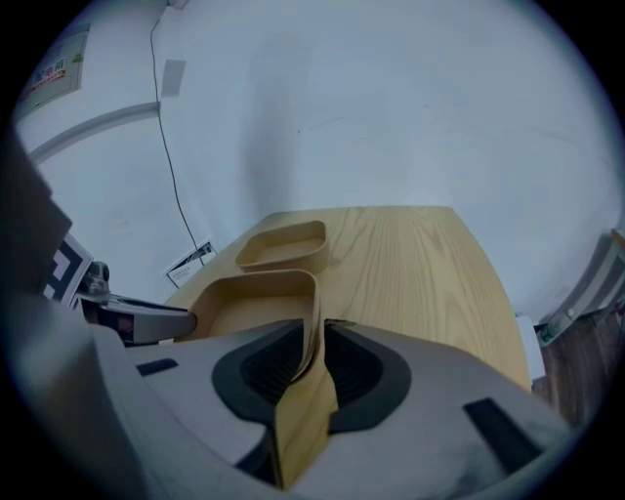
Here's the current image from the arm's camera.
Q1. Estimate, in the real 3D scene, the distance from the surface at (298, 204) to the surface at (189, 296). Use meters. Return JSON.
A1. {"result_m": 0.411}

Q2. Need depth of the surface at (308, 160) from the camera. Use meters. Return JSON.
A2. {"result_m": 0.395}

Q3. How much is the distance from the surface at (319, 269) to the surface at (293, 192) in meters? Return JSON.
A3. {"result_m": 0.342}

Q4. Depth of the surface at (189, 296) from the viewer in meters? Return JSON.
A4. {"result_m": 0.254}

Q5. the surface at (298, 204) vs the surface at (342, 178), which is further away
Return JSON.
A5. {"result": "surface at (298, 204)"}

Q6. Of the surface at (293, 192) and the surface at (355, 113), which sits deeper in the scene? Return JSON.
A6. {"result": "surface at (293, 192)"}

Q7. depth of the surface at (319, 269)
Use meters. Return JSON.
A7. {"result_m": 0.228}

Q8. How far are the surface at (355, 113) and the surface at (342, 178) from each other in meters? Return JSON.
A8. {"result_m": 0.171}

